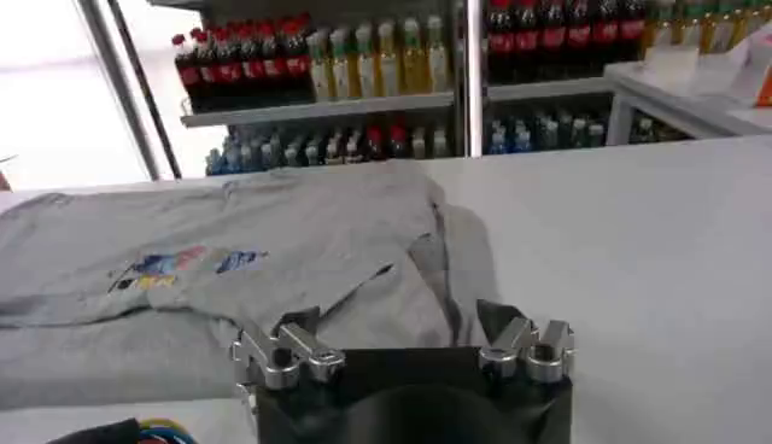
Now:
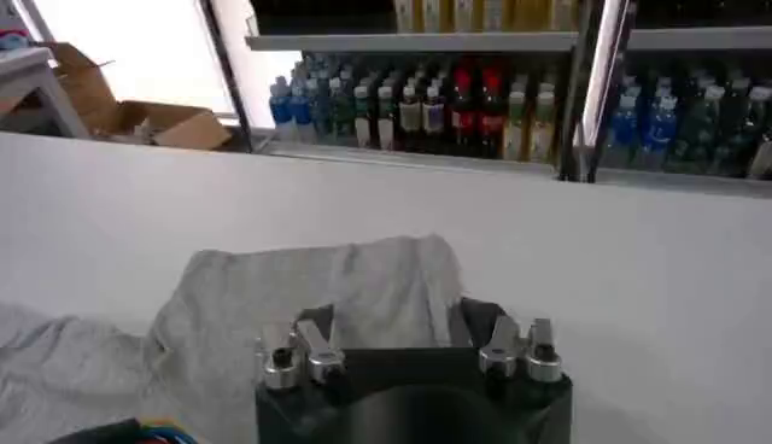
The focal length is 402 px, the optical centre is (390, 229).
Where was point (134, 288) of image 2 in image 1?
[206, 240]
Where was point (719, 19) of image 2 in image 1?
[541, 78]
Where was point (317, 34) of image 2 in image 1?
[247, 109]
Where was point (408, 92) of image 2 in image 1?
[331, 149]
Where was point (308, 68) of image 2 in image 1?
[237, 141]
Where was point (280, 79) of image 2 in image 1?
[214, 151]
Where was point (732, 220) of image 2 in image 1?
[541, 160]
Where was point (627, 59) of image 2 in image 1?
[490, 105]
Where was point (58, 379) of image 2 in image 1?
[186, 277]
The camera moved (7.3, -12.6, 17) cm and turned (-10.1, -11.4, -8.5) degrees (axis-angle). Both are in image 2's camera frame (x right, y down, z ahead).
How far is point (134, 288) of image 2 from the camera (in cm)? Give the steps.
In image 1: (206, 240)
Lens distortion: small
Corrected for the turn = (206, 240) rotated by (10.1, 11.4, 8.5) degrees = (299, 150)
Shift in x = 299 - 134 = 165 px
Pixels from centre = 299 - 390 = -91 px
Depth = (focal length * move right - pixels from centre * move ahead) / shift = (402 * 7.3 - (-91) * 17) / 165 = (2934.6 - (-1547)) / 165 = 4481.6 / 165 = 27.2 cm
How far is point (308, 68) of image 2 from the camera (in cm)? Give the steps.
In image 1: (237, 141)
Lens distortion: small
Corrected for the turn = (237, 141) rotated by (10.1, 11.4, 8.5) degrees = (337, 53)
Shift in x = 337 - 308 = 29 px
Pixels from centre = 337 - 390 = -53 px
Depth = (focal length * move right - pixels from centre * move ahead) / shift = (402 * 7.3 - (-53) * 17) / 29 = (2934.6 - (-901)) / 29 = 3835.6 / 29 = 132.3 cm
